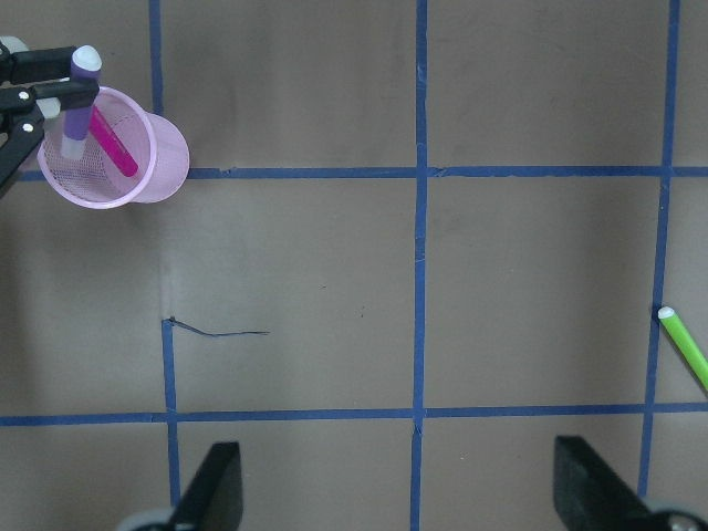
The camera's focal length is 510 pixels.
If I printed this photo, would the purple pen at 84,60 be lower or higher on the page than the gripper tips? In the photo, the purple pen at 84,60 appears higher than the gripper tips.
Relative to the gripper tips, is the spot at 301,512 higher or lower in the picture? The spot at 301,512 is lower in the picture.
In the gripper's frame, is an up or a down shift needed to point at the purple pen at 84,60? The gripper should go up.
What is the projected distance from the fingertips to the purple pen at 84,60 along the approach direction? Something like 150 mm.
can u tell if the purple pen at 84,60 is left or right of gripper It's left for the purple pen at 84,60.
